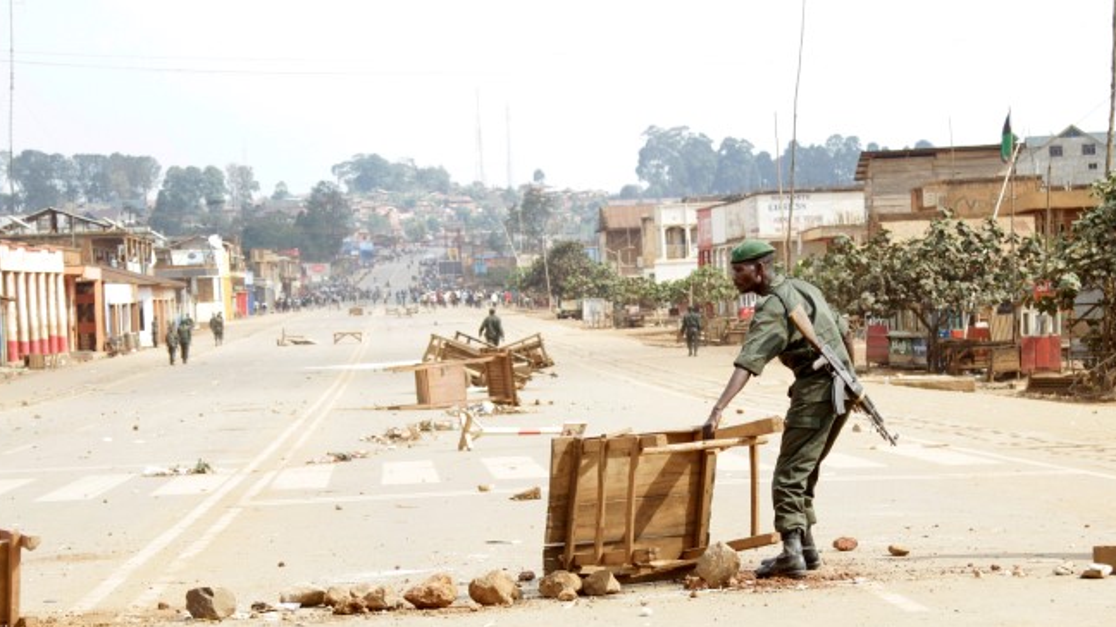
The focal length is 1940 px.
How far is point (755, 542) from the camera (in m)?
10.63
